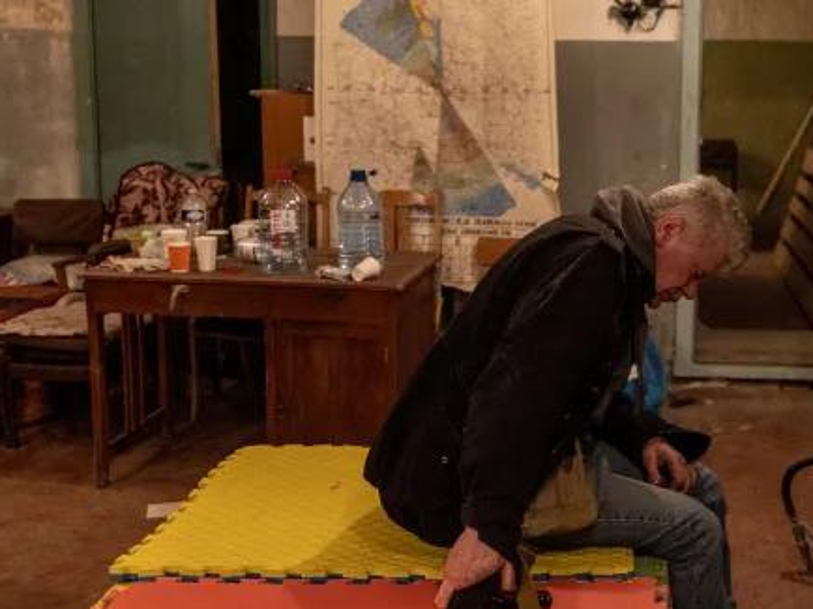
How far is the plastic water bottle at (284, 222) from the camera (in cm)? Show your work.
Opposite edges: (282, 171), (286, 273)
Real size: about 36.1 cm
Size in the image = sqrt((286 - 282)^2 + (273 - 171)^2) = 102 px
Focal length: about 1220 px
Depth = focal length * real size / size in the image = 1220 * 36.1 / 102 = 431.8 cm
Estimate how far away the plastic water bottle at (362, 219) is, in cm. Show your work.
Opposite edges: (351, 169), (357, 265)
Real size: about 37.2 cm
Size in the image = sqrt((357 - 351)^2 + (265 - 169)^2) = 96 px
Depth = focal length * real size / size in the image = 1220 * 37.2 / 96 = 472.8 cm
